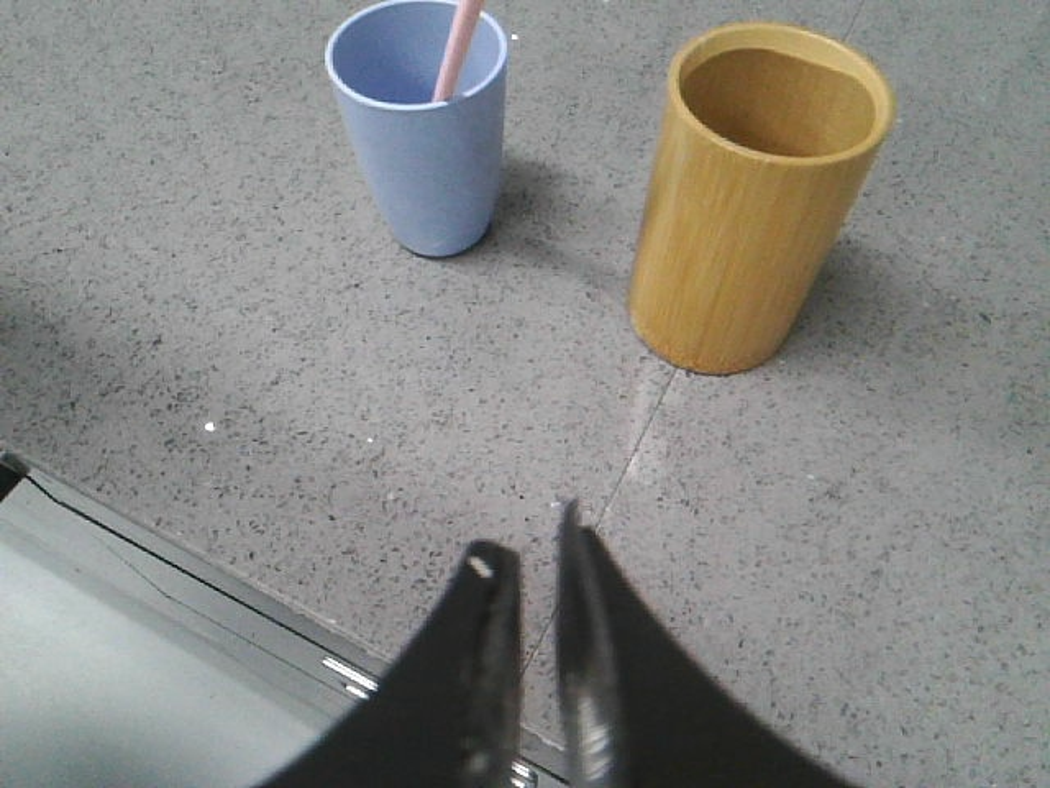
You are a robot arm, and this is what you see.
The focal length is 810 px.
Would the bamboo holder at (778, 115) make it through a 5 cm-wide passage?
No
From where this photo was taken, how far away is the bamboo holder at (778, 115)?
It's roughly 34.3 cm from the lens.
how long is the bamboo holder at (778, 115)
around 14.7 cm
